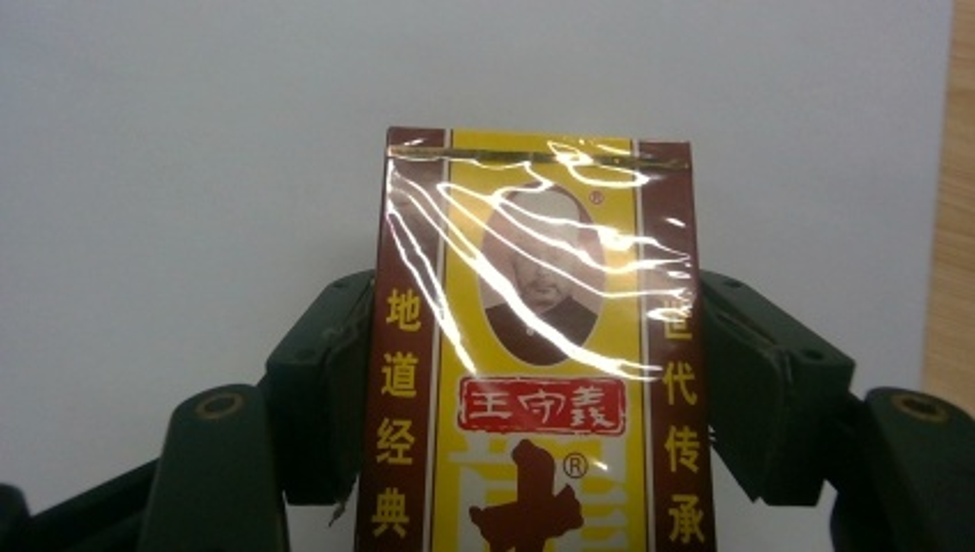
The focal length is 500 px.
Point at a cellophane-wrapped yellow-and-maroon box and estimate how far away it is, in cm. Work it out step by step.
Position in the image: (536, 412)
Edges: (373, 340), (700, 340)
Size in pixels = 700 - 373 = 327 px
Physical size ≈ 5.3 cm
Depth = focal length · physical size / size in pixels = 500 · 5.3 / 327 = 8.1 cm
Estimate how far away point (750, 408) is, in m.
0.07
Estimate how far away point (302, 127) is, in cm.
15.9
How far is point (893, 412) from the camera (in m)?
0.06
